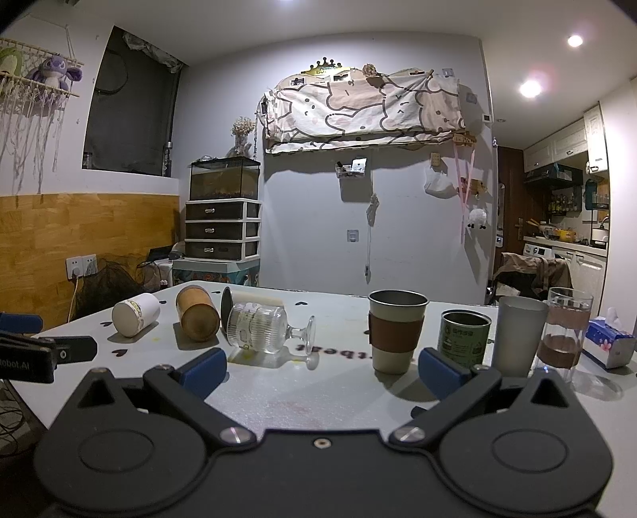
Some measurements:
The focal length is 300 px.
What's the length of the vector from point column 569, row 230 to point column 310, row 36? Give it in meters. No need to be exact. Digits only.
2.8
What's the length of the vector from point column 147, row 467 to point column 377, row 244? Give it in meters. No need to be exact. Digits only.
1.3
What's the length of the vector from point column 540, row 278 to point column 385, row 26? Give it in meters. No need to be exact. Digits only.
1.4
